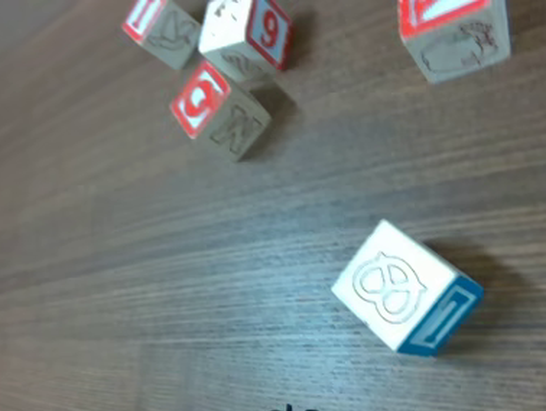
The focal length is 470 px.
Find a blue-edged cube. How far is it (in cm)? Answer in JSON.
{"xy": [412, 297], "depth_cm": 13.6}
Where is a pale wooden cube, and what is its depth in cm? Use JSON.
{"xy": [454, 29], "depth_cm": 15.3}
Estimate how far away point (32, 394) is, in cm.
30.4
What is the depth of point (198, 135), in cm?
21.3
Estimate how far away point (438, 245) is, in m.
0.167
